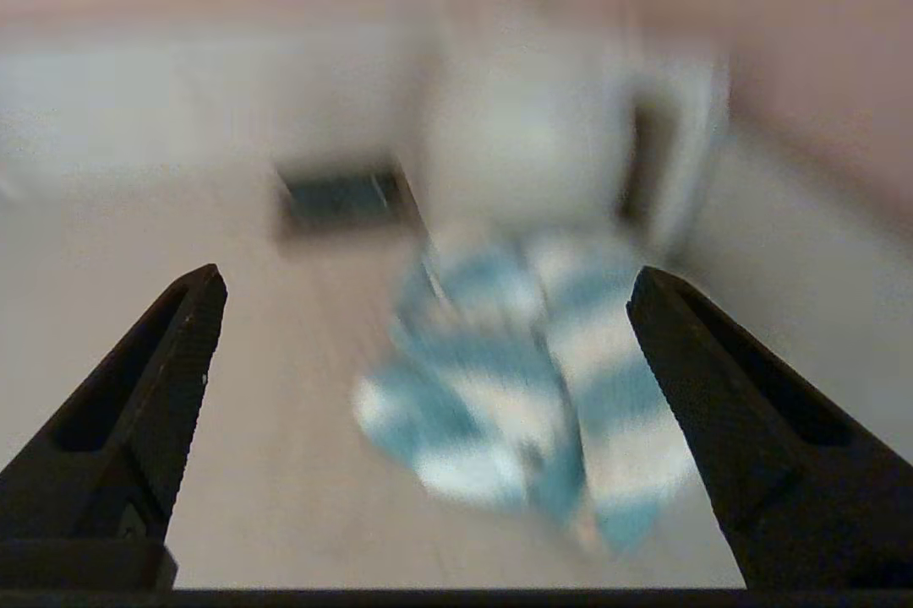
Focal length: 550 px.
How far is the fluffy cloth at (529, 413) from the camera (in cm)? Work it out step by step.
True size ≈ 16.2 cm
Endpoints: (498, 508), (587, 239)
Apparent size = √((587 − 498)² + (508 − 239)²) = 283 px
Depth = focal length × true size ÷ apparent size = 550 × 16.2 ÷ 283 = 31.5 cm
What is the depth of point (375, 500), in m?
0.32
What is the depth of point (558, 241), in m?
0.32
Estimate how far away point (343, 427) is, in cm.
36.0
